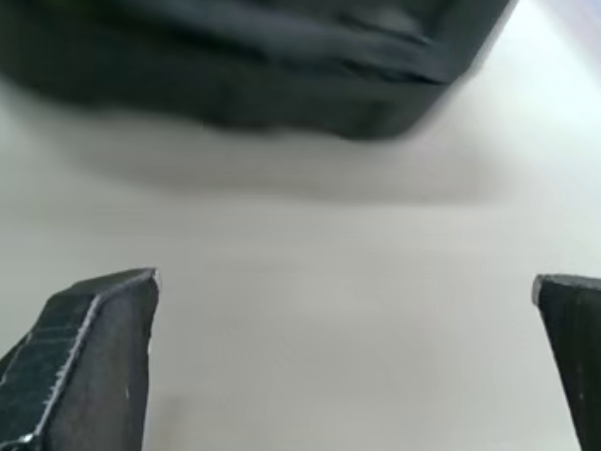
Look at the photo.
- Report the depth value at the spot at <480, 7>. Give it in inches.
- About 7.9 in.
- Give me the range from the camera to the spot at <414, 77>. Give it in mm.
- The camera is 205 mm from the spot at <414, 77>.
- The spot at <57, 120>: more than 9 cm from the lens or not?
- Yep.
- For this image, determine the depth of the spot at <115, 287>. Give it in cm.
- Looks like 8.1 cm.
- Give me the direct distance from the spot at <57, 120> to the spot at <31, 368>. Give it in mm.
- Best guess: 122 mm.
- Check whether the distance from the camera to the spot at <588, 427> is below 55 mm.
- Nope.
